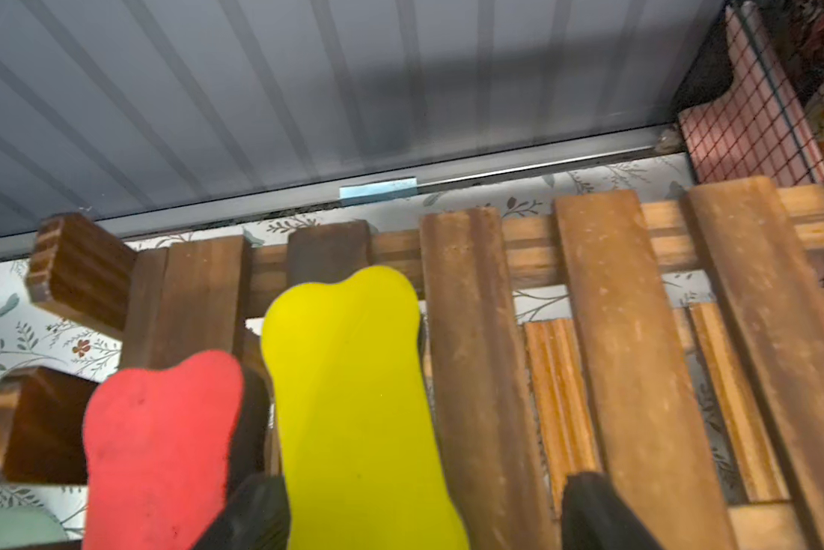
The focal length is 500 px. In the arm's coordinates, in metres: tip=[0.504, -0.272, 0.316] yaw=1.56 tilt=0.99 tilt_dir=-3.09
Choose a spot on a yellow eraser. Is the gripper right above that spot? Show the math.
Yellow eraser: pixel (360, 449)
Going straight down, the gripper lands at: (420, 499)
Error right in the image ~ -0.013 m
Error up in the image ~ 0.009 m
Image right, in the arm's axes = (cos(yaw), sin(yaw)) = (cos(1.56), sin(1.56)) = (0.011, 1.000)
Image up, in the arm's axes = (-sin(yaw), cos(yaw)) = (-1.000, 0.011)
Move = error right * image right + error up * image up = -0.013 * (0.011, 1.000) + 0.009 * (-1.000, 0.011) = (-0.009, -0.013) m
Goal = tip + move = (0.504, -0.272) + (-0.009, -0.013) = (0.495, -0.285) m
Distance to move = sqrt((-0.009)**2 + (-0.013)**2) = 0.016 m
Lined up (within 0.02 m)? 0.016 < 0.02, so yes
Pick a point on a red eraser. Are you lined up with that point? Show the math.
Red eraser: pixel (156, 494)
Going straight down, the gripper lands at: (420, 499)
Error right in the image ~ -0.058 m
Error up in the image ~ 0.001 m
Image right, in the arm's axes = (cos(yaw), sin(yaw)) = (cos(1.56), sin(1.56)) = (0.011, 1.000)
Image up, in the arm's axes = (-sin(yaw), cos(yaw)) = (-1.000, 0.011)
Move = error right * image right + error up * image up = -0.058 * (0.011, 1.000) + 0.001 * (-1.000, 0.011) = (-0.002, -0.058) m
Goal = tip + move = (0.504, -0.272) + (-0.002, -0.058) = (0.502, -0.330) m
Distance to move = sqrt((-0.002)**2 + (-0.058)**2) = 0.058 m
Lined up (within 0.02 m)? 0.058 >= 0.02, so no
